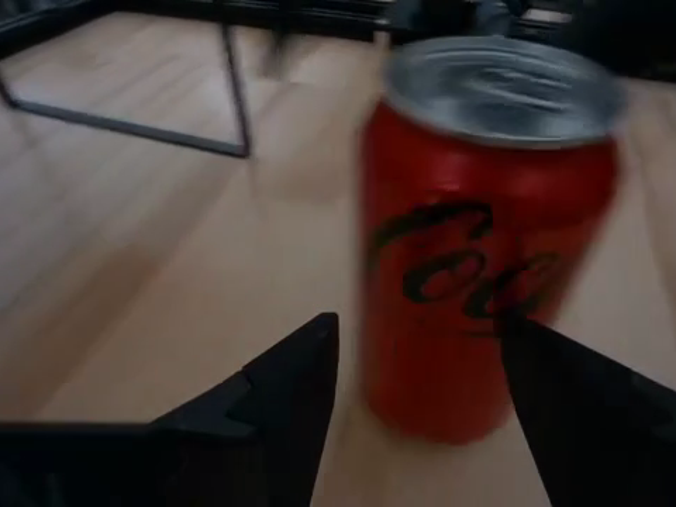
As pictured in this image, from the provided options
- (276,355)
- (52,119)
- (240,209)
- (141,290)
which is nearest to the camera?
(276,355)

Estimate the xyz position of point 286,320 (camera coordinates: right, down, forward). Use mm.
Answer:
(-22, 30, 206)

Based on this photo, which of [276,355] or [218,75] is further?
[218,75]

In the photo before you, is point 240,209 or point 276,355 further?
point 240,209

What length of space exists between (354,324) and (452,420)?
0.070 meters

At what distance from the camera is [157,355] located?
0.639 ft

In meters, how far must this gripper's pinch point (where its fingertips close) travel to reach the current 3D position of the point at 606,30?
0.101

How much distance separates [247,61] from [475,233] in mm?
391

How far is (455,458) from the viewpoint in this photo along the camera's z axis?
0.518ft

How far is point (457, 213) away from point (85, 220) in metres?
0.236

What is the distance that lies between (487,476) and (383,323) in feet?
0.249

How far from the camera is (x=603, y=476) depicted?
63mm

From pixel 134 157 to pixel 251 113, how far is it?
0.294 feet

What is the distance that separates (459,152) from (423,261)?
0.026 meters

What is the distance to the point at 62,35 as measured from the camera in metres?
0.475

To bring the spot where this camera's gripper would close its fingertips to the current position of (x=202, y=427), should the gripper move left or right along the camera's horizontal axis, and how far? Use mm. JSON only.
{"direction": "left", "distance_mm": 38}

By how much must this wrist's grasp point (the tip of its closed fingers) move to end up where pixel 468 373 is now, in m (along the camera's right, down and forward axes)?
(0.016, 0.014, 0.018)

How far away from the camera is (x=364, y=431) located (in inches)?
6.57

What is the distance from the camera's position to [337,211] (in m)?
0.262

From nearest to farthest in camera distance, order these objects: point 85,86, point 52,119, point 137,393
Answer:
point 137,393 → point 52,119 → point 85,86

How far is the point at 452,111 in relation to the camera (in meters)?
0.088

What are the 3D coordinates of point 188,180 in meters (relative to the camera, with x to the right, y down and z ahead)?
(-0.090, -0.044, 0.288)

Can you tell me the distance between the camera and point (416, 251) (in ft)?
0.328

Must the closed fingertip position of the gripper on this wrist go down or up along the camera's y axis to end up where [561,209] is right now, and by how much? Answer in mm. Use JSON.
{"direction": "up", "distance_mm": 29}

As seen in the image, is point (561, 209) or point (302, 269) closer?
point (561, 209)

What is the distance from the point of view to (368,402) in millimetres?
172

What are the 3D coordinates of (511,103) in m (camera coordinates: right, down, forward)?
(0.036, -0.031, 0.091)
